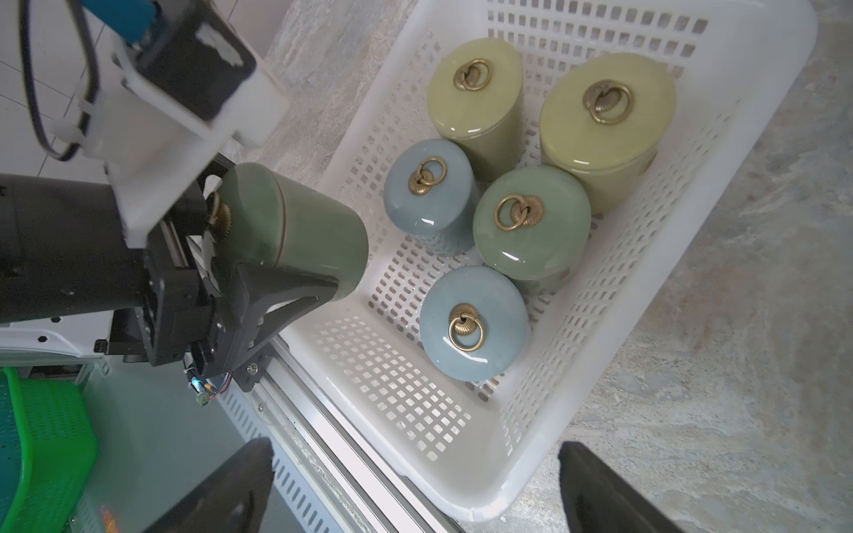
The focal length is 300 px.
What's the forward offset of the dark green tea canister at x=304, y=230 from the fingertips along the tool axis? ~11.9 centimeters
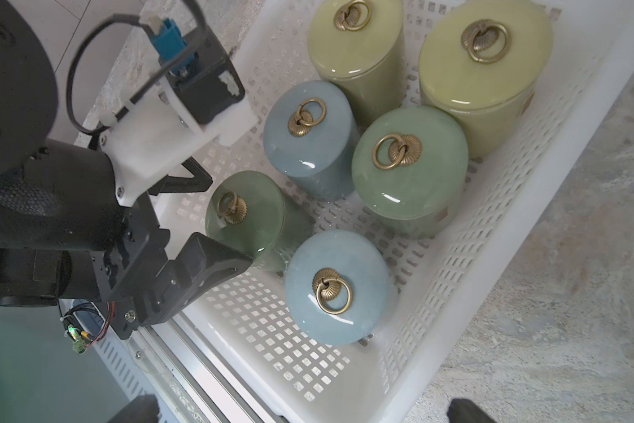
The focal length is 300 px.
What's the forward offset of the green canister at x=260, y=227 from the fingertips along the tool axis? ~17.1 centimeters
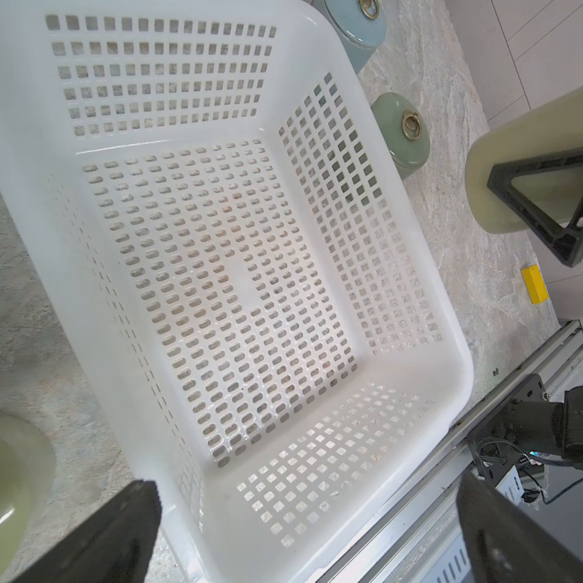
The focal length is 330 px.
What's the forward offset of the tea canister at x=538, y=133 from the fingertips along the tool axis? ~18.5 centimeters
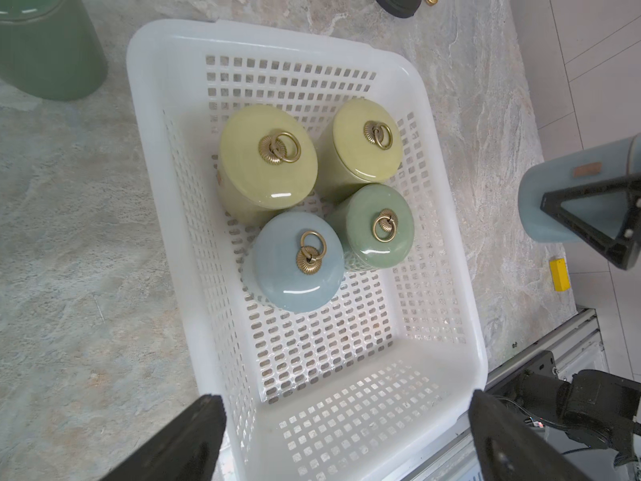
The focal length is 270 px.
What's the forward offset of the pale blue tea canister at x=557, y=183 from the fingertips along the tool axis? ~18.9 centimeters
